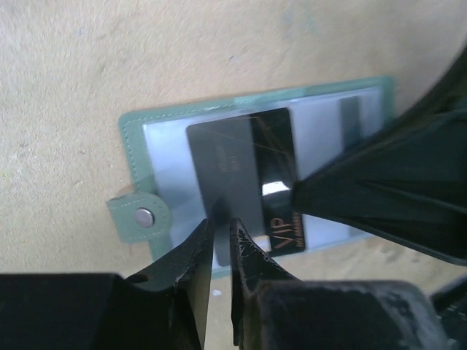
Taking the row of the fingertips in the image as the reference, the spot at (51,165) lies above it.
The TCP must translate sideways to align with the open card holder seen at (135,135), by 4.3 cm left.
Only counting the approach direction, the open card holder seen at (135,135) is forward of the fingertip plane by 3.0 cm.
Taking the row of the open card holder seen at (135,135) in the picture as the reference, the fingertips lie below it.
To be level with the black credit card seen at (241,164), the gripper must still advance 2.9 cm.
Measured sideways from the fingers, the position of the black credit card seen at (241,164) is 1.1 cm right.
